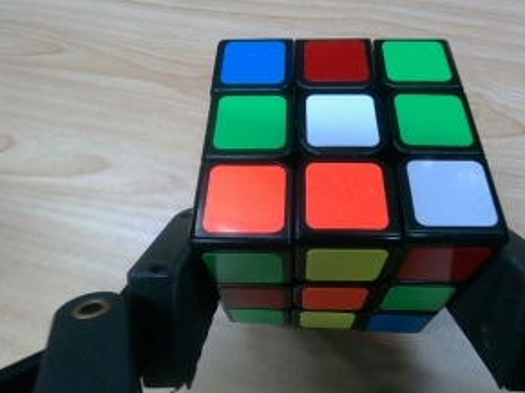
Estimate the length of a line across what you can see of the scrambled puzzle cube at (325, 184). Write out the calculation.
Physical size ≈ 5.2 cm
Edges: (199, 181), (492, 188)
Apparent size = √((492 - 199)² + (188 - 181)²) = 293 px
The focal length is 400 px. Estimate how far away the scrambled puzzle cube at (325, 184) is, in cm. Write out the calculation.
Depth = focal length · physical size / apparent size = 400 · 5.2 / 293 = 7.1 cm
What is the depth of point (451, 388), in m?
0.113
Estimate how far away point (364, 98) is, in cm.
8.0
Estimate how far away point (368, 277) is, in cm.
7.6
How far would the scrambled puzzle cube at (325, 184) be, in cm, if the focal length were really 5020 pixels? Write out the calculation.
Depth = focal length · physical size / apparent size = 5020 · 5.2 / 293 = 89.1 cm
